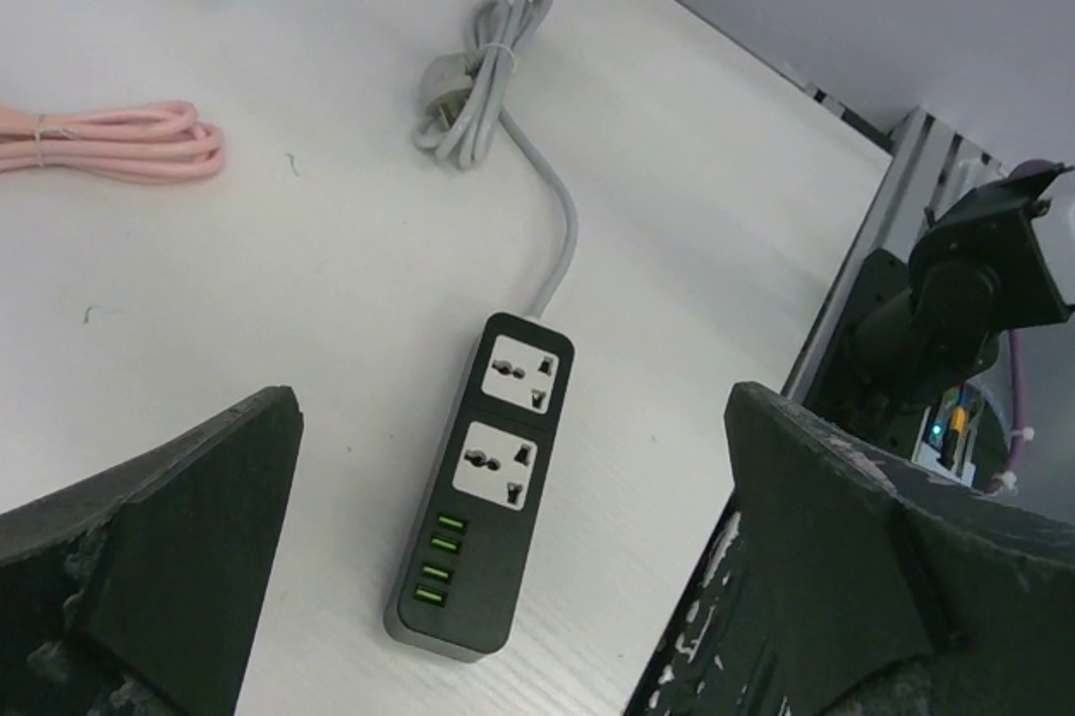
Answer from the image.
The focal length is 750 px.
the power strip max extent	159 millimeters
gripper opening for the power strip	49 millimeters
